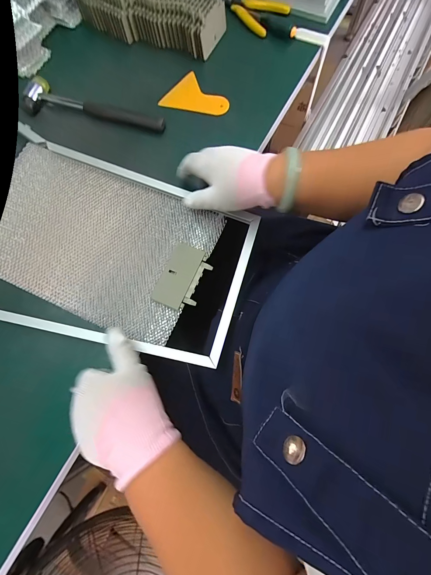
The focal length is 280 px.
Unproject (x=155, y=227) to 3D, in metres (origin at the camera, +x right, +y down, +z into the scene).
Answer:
(-0.083, -0.083, 0.388)

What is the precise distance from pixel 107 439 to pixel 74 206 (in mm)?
317

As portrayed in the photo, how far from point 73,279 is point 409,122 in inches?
41.94

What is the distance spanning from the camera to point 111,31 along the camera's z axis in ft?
1.614

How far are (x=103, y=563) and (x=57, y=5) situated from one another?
1043 millimetres

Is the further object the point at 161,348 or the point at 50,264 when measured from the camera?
the point at 50,264

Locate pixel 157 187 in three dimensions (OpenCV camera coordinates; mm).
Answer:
(-83, -142, 393)

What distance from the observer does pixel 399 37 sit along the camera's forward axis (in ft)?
2.221

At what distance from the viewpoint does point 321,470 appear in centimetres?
14.1

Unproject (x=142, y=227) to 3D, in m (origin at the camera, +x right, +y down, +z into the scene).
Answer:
(-0.103, -0.084, 0.390)

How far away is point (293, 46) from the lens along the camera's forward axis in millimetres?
482

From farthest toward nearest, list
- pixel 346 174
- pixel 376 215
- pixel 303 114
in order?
pixel 303 114 > pixel 346 174 > pixel 376 215

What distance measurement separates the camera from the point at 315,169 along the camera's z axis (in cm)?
31.2

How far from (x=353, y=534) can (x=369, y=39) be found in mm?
949

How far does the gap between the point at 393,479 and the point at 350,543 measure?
0.032 metres

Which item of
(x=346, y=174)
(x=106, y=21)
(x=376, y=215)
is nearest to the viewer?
(x=376, y=215)

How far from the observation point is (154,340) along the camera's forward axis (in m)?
0.342

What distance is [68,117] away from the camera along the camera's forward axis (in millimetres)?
465

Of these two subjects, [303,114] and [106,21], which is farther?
[303,114]

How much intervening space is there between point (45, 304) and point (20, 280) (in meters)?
0.051

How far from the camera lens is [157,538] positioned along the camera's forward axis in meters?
0.219

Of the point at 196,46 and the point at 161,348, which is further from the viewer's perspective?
the point at 196,46

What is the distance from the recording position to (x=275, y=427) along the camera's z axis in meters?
0.170
